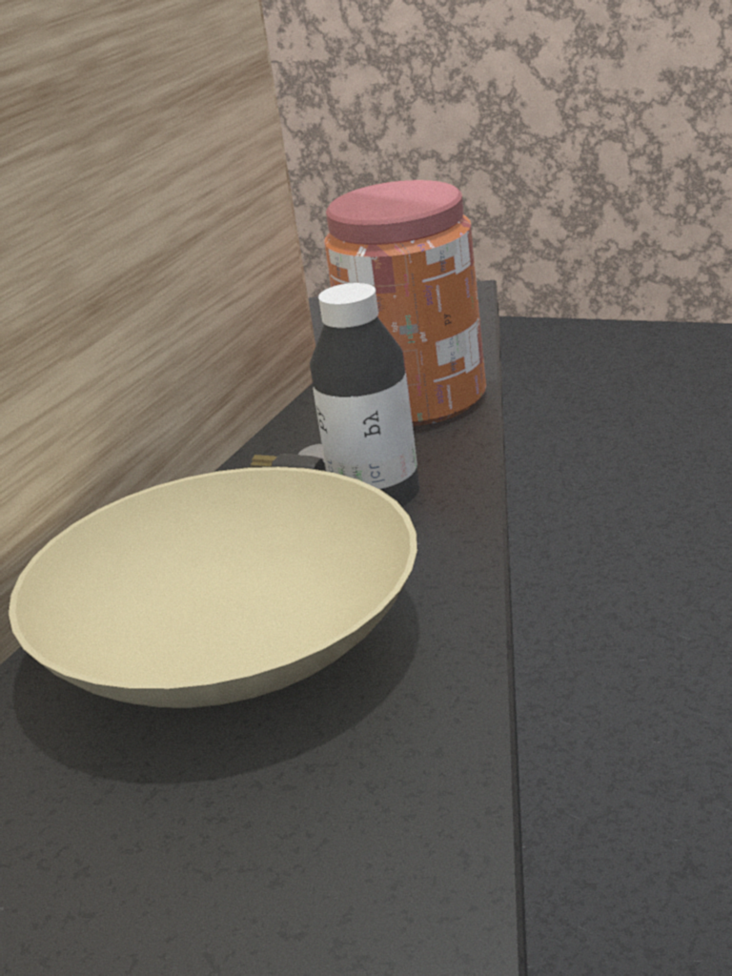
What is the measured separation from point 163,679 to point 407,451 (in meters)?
0.20

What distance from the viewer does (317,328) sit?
0.99 metres

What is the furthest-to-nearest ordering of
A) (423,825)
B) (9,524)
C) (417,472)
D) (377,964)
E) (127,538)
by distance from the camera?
(417,472), (127,538), (9,524), (423,825), (377,964)

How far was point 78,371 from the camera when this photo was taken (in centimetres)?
67.7

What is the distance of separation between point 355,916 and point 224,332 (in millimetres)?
415

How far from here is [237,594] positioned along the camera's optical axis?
66.7cm

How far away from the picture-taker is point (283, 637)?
62.8 cm

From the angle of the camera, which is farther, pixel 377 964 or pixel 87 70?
pixel 87 70

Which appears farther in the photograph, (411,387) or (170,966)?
(411,387)

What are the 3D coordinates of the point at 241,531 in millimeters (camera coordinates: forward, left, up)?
(696, 65, -23)

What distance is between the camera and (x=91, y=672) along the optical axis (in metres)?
0.60

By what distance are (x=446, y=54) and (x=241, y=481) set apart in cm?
247.9

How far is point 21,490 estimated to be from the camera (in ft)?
2.12

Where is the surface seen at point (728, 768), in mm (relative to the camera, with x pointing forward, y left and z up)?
(1722, -472, -365)

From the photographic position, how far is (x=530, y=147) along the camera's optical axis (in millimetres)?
2997

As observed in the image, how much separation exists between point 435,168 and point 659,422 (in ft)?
2.94

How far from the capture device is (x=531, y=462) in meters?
2.54
